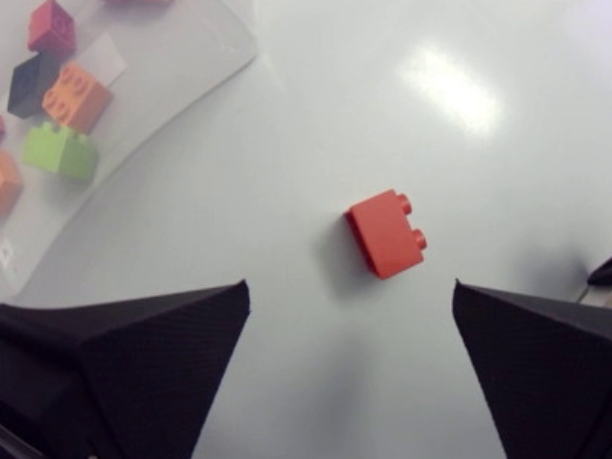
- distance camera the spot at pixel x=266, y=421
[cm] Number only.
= 16.4
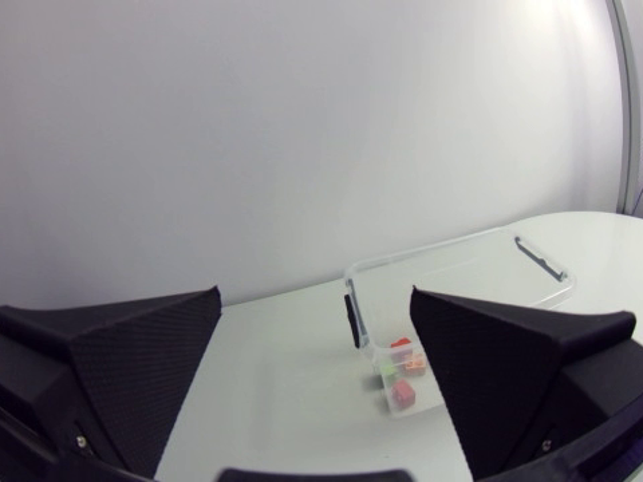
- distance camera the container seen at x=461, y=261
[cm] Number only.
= 44.0
